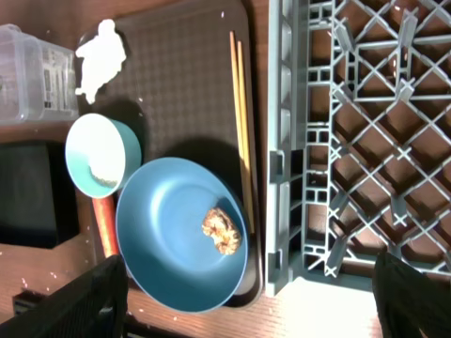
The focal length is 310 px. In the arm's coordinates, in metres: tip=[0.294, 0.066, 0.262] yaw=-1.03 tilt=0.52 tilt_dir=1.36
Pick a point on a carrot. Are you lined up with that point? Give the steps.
Carrot: pixel (103, 207)
Where the gripper would land: (346, 181)
Offset right in the image ≈ -0.352 m
Offset up in the image ≈ -0.057 m
Image right, in the arm's axes = (cos(yaw), sin(yaw)) = (cos(-1.03), sin(-1.03)) = (0.515, -0.857)
Image up, in the arm's axes = (-sin(yaw), cos(yaw)) = (0.857, 0.515)
Move = offset right × image right + offset up × image up = -0.352 × (0.515, -0.857) + (-0.057) × (0.857, 0.515) = (-0.230, 0.272) m
New position = tip + move = (0.294, 0.066) + (-0.230, 0.272) = (0.064, 0.338) m
Length of the move = √((-0.230)² + 0.272²) = 0.356 m
Lined up (within 0.02 m)? 0.356 ≥ 0.02, so no
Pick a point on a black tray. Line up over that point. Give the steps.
Black tray: pixel (166, 97)
Where the gripper would land: (346, 181)
Offset right in the image ≈ -0.246 m
Offset up in the image ≈ 0.106 m
Image right, in the arm's axes = (cos(yaw), sin(yaw)) = (cos(-1.03), sin(-1.03)) = (0.515, -0.857)
Image up, in the arm's axes = (-sin(yaw), cos(yaw)) = (0.857, 0.515)
Move = offset right × image right + offset up × image up = -0.246 × (0.515, -0.857) + 0.106 × (0.857, 0.515) = (-0.036, 0.265) m
New position = tip + move = (0.294, 0.066) + (-0.036, 0.265) = (0.258, 0.331) m
Length of the move = √((-0.036)² + 0.265²) = 0.267 m
Lined up to begin with (within 0.02 m)? 0.267 ≥ 0.02, so no
